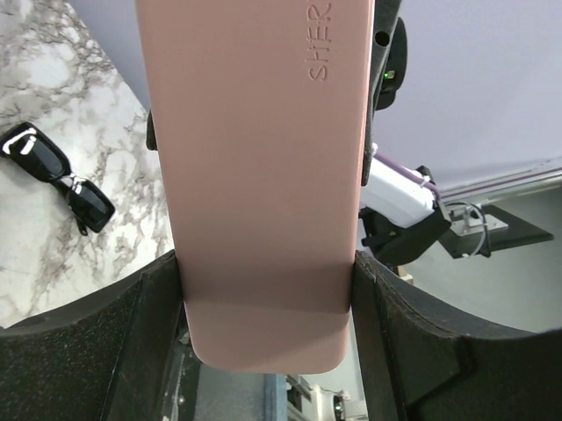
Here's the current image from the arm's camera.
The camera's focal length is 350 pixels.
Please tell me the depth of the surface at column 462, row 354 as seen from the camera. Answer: 5.7 cm
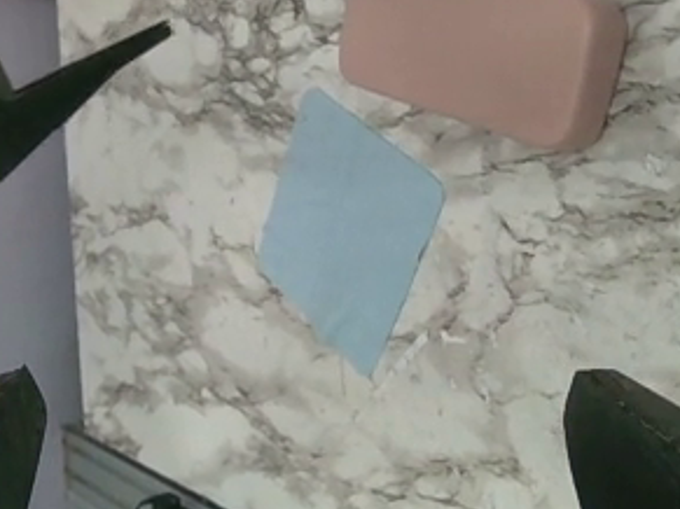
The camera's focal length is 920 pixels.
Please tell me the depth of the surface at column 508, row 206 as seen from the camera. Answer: 47.3 cm
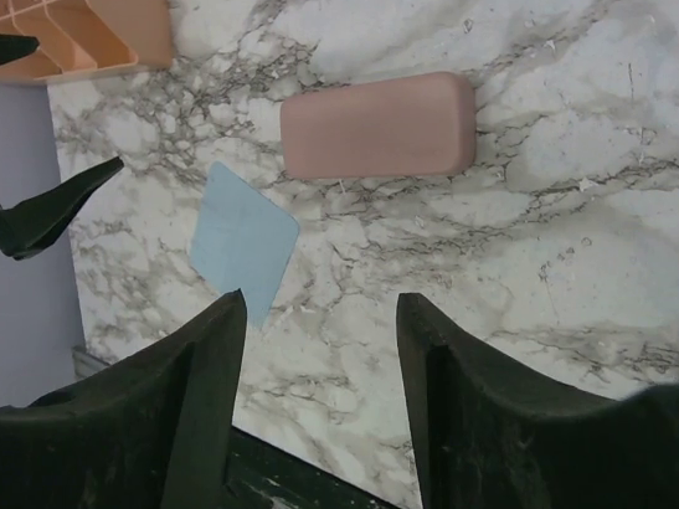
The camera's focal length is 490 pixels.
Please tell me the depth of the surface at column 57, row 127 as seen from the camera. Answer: 71.1 cm
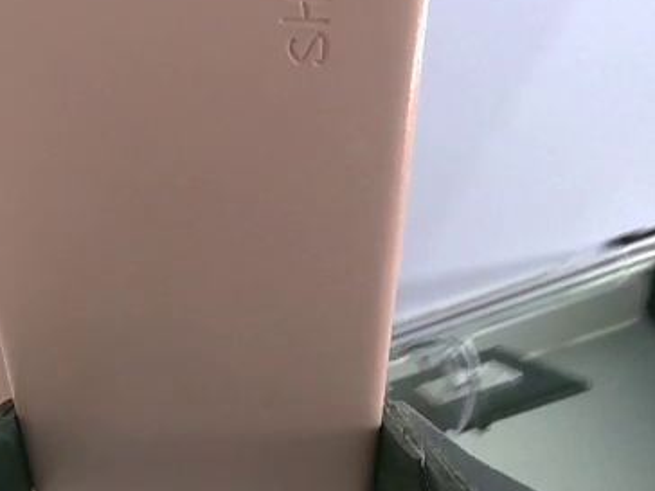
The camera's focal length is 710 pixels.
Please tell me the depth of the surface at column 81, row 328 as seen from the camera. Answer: 11.5 cm
